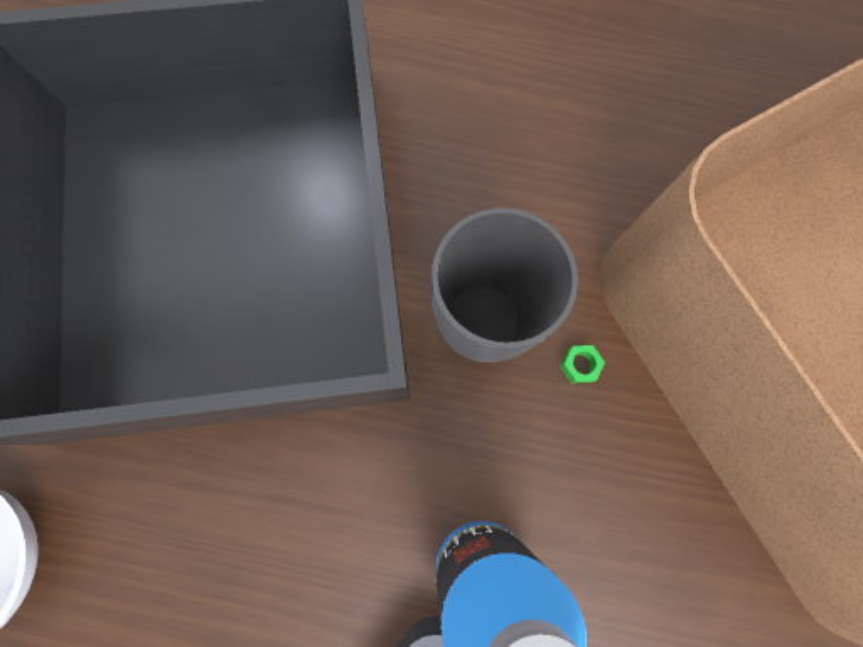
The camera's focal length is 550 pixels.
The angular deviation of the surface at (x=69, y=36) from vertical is 0°.
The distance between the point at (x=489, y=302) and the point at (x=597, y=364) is 68 millimetres.
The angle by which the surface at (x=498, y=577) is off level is 68°.
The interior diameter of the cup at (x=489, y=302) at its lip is 55 millimetres.
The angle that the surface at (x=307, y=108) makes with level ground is 0°.
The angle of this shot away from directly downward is 12°.
